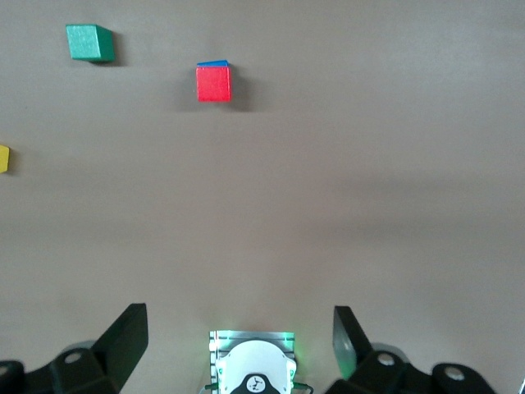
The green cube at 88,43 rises 5.0cm from the table.
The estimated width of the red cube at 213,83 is 5.1cm.
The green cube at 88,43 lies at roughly 49.4cm from the camera.
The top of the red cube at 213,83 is 7.8cm above the table.
